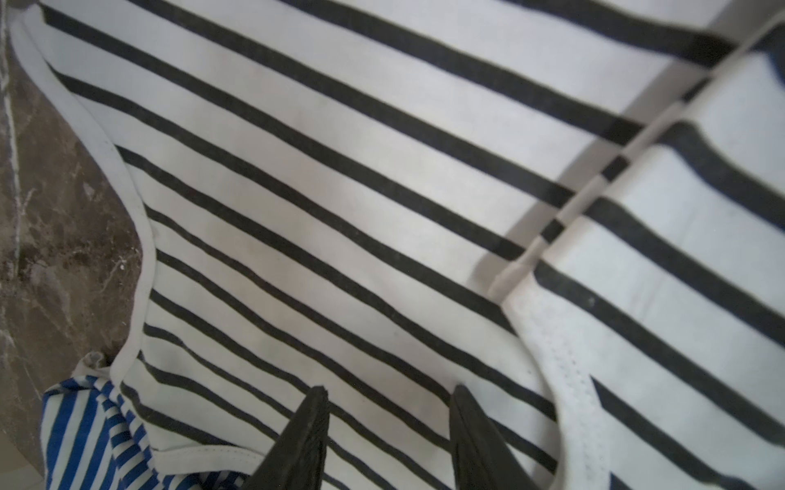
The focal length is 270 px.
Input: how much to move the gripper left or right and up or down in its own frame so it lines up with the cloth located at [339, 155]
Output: Left by 1.6 centimeters / up by 7.2 centimeters
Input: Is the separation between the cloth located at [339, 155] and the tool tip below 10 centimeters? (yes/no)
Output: Yes
